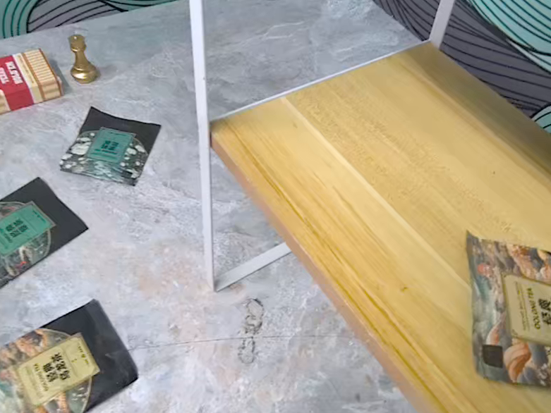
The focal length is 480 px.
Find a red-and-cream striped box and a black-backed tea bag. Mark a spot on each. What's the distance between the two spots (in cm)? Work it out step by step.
Red-and-cream striped box: at (5, 84), depth: about 51.4 cm
Black-backed tea bag: at (113, 146), depth: about 49.1 cm
Gap in the image plane: about 14.2 cm
Depth gap = 51.4 - 49.1 = 2.3 cm
Distance = sqrt(gap in the image plane^2 + depth gap^2) = sqrt(14.2^2 + 2.3^2) = 14.4 cm
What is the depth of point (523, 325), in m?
0.214
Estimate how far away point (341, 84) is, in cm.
30.8
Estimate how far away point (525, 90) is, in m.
0.594
